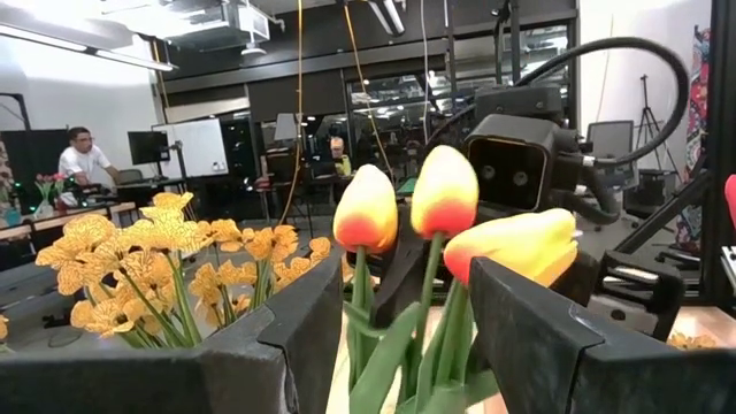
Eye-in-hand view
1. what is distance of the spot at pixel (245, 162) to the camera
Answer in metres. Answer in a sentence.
It's about 5.12 m away.
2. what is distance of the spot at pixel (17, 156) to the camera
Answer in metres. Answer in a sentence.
It's about 3.28 m away.
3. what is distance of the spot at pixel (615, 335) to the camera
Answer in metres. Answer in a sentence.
It's about 0.06 m away.
